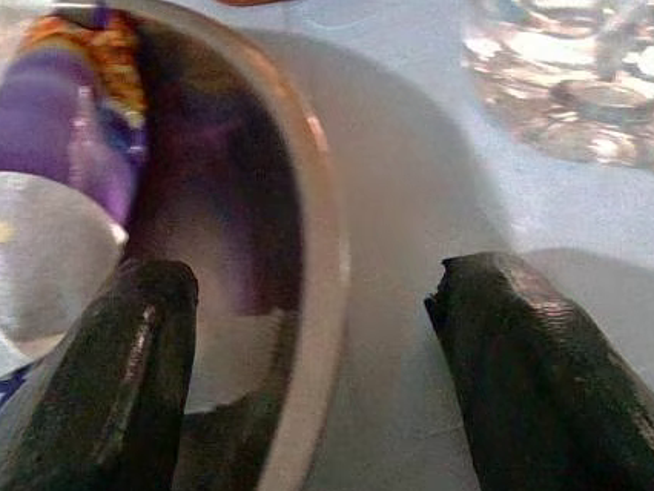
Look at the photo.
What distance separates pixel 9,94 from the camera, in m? ~0.114 m
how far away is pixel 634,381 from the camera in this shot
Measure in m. ~0.067 m
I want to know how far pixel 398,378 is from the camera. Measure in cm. ~9.6 cm
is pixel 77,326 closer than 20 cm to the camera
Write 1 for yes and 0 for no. 1
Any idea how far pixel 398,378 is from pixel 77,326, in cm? ~4.8 cm
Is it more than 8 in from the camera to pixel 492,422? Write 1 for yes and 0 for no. 0
